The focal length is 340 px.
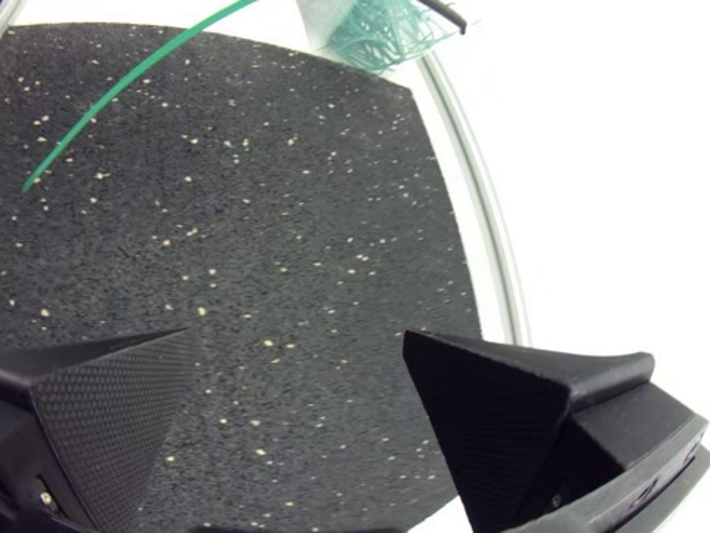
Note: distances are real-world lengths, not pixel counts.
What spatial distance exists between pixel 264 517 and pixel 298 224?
0.265 metres

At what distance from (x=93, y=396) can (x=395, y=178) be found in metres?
0.393

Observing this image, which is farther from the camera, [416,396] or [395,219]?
[395,219]

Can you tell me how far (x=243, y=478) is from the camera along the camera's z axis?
0.712ft

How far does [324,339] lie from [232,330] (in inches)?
3.27

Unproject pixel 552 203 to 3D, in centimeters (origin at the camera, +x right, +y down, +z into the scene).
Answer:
(31.6, -9.3, 46.0)

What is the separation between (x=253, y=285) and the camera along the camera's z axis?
0.264m

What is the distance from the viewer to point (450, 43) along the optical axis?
558 millimetres

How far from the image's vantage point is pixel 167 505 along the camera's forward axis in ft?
0.575

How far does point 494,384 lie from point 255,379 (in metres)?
0.217

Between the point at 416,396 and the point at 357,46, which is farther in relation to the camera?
the point at 357,46

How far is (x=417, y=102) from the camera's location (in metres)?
0.520

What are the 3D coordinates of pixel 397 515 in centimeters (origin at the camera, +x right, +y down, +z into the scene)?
(5.7, 26.9, 29.0)

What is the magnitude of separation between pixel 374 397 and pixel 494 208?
36.2cm

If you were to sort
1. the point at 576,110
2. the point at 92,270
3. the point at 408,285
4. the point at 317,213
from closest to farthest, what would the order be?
the point at 92,270 → the point at 317,213 → the point at 408,285 → the point at 576,110

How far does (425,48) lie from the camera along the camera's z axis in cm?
40.8

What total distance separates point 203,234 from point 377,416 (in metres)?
0.232

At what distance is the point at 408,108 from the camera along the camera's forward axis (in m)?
0.475

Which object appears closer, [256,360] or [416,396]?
[256,360]

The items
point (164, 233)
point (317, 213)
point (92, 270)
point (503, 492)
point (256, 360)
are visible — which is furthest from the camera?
point (317, 213)

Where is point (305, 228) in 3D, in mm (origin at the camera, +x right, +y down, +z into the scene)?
(-45, -35, 307)

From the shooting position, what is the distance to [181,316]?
222 mm

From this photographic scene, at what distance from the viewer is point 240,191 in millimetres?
276
